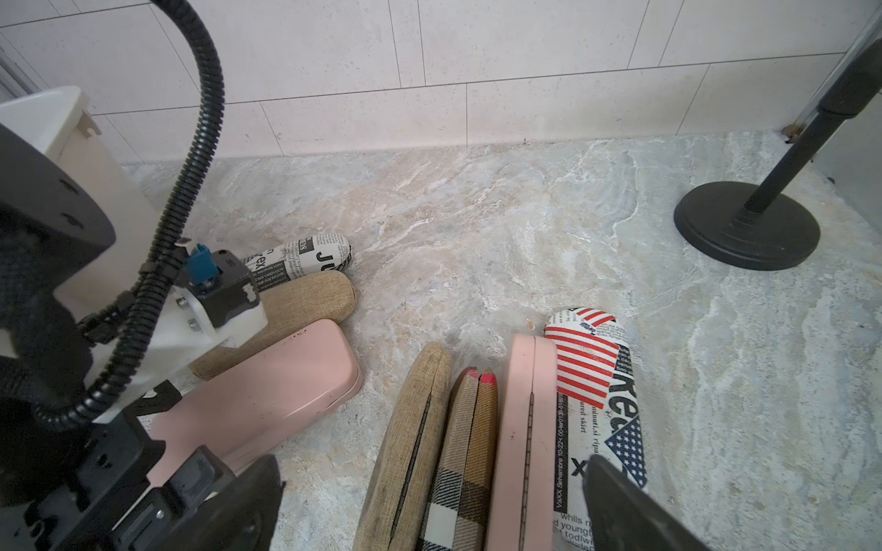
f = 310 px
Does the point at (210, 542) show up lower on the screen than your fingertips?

Yes.

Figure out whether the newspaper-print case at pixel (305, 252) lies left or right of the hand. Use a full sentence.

Relative to the gripper, the newspaper-print case at pixel (305, 252) is on the left.

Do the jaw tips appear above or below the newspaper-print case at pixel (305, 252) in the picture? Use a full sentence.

The jaw tips appear below the newspaper-print case at pixel (305, 252) in the picture.

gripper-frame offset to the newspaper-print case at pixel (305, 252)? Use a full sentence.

Using the gripper's own axes, the move from the fingertips to the newspaper-print case at pixel (305, 252) is 13.3 centimeters to the left, 2.5 centimeters down and 25.1 centimeters forward.

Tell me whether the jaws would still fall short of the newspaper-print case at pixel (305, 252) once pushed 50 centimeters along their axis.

No.

